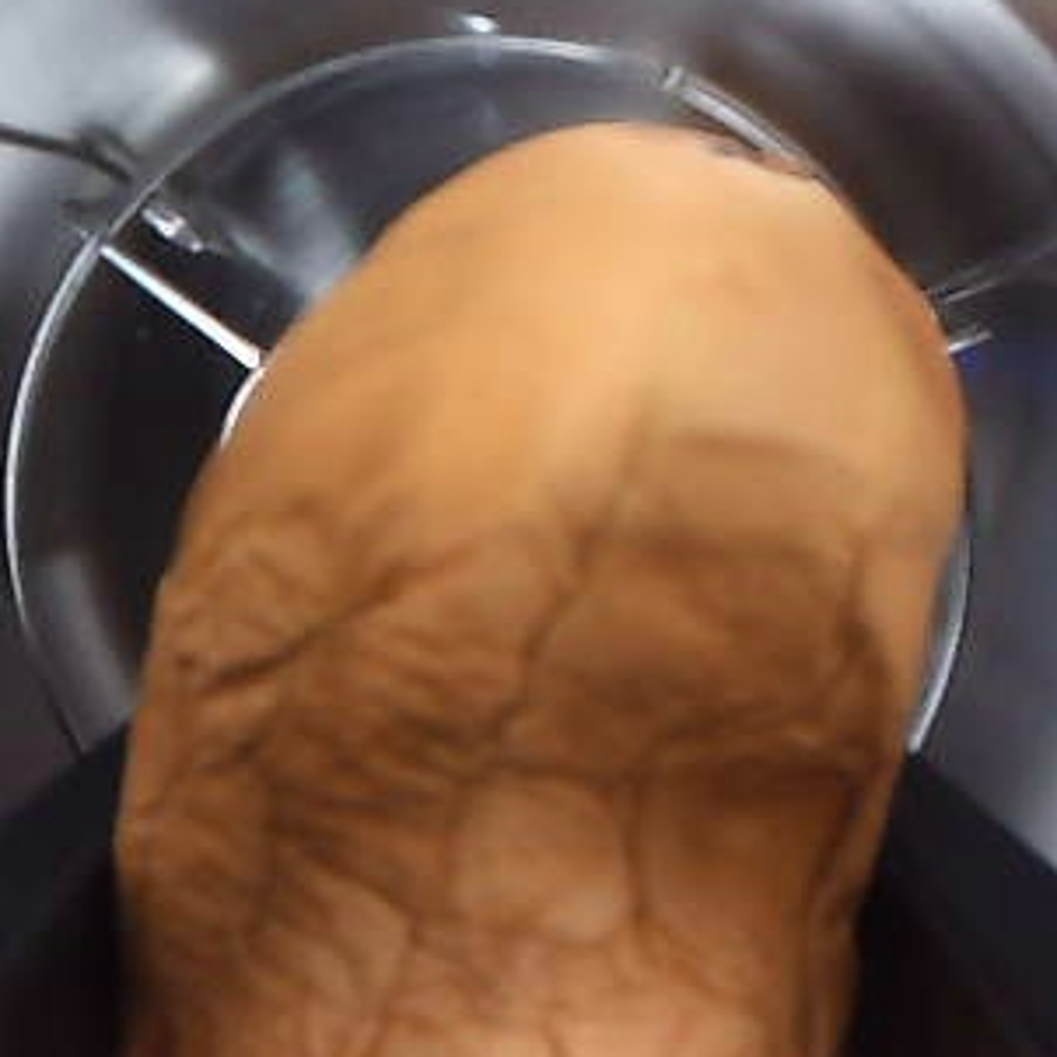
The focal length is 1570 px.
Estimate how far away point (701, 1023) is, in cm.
8.4
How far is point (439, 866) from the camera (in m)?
0.084
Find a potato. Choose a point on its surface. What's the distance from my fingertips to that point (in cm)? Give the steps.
Where the fingertips would meet: at (485, 744), depth ≈ 12.3 cm
Potato: at (551, 691), depth ≈ 8.5 cm
Forward = object depth − fingertip depth = 8.5 − 12.3 = -3.8 cm
Right of the fingertips ≈ 0.3 cm
Down from the fingertips ≈ -1.2 cm
Distance = √(forward² + right² + down²) = √((-3.8)² + 0.3² + (-1.2)²) = 4.0 cm
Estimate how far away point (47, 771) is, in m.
0.173
